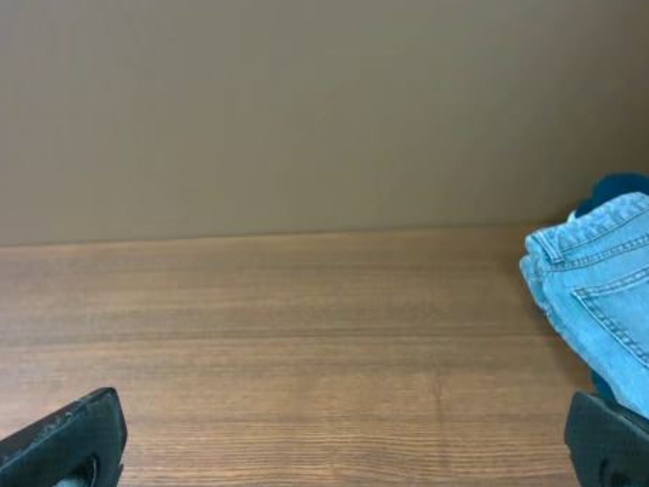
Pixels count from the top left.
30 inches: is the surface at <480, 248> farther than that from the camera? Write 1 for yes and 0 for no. 0
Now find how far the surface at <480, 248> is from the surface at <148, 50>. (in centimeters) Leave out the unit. 44.5
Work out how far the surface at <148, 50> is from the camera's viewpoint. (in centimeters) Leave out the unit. 52.0
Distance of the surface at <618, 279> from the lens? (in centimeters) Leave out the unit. 40.1
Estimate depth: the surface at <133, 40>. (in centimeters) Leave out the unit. 51.6
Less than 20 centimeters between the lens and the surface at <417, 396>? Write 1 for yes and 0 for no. 0
